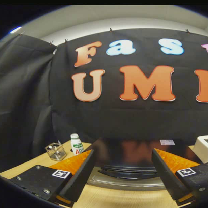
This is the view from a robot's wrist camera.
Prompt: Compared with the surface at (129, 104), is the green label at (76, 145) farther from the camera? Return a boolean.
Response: False

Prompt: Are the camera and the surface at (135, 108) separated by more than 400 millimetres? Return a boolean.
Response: True

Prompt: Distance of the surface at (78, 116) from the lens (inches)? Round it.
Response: 33 inches.

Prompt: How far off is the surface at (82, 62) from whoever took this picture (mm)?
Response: 799 millimetres.

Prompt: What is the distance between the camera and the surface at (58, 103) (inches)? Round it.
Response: 36 inches.

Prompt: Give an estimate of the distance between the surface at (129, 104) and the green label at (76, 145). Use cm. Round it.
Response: 42 centimetres.

